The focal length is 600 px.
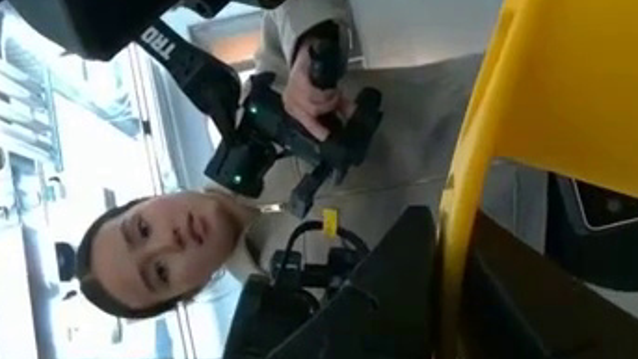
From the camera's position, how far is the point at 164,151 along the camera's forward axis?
3.74 m

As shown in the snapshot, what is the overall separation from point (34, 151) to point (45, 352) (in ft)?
3.44

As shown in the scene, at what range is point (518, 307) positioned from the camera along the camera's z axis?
0.07 meters

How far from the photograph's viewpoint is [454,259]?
0.08 m

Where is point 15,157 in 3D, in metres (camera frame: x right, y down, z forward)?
(-1.536, -0.124, 3.280)

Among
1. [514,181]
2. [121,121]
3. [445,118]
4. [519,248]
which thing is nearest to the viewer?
[519,248]

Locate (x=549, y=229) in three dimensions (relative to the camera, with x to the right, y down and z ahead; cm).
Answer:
(27.6, 6.0, 69.4)

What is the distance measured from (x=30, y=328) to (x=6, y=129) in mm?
1011

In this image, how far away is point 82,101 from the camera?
375.5cm

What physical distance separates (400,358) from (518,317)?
17 mm

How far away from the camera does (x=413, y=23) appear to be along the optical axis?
302.5 cm

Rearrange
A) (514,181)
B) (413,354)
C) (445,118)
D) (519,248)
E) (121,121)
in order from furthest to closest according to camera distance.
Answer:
(121,121)
(445,118)
(514,181)
(519,248)
(413,354)

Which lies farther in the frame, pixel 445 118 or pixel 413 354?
pixel 445 118

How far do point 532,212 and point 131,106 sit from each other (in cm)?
350.7

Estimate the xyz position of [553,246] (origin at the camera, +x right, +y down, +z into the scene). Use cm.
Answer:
(28.3, 8.1, 70.0)

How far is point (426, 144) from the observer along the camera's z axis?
0.78 meters

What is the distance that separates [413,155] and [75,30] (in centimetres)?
67.4

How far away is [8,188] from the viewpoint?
316.7 cm

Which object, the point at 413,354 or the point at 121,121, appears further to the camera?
the point at 121,121

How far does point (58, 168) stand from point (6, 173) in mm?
357

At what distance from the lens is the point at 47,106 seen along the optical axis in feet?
11.78

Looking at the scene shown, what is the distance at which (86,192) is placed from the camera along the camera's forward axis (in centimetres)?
358.8

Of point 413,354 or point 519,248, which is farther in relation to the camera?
point 519,248
